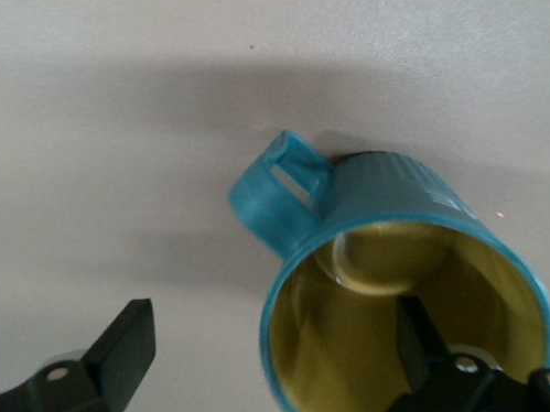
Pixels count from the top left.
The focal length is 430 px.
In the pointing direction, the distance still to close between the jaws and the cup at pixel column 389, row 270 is 1.7 inches.
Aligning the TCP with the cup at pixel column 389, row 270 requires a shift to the right.
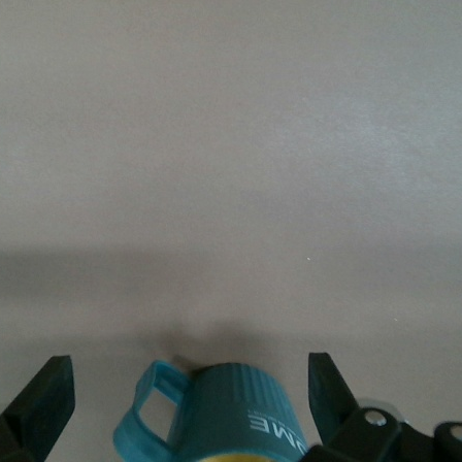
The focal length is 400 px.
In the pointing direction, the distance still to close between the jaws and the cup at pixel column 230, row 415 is 0.9 inches.
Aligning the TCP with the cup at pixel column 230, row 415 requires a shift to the right.
